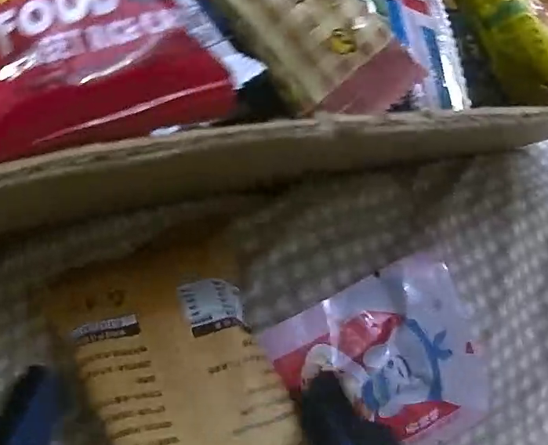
**Is the spot at pixel <440, 12> more than 6 cm from where the picture was taken? Return JSON.**
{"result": true}

**farther from camera: the spot at pixel <168, 381> or the spot at pixel <57, 111>? Return JSON.**
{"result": "spot at pixel <168, 381>"}

**Find the distance between the spot at pixel <498, 154> and the camera. (Unit: cm) Return JSON.**
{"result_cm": 18.3}

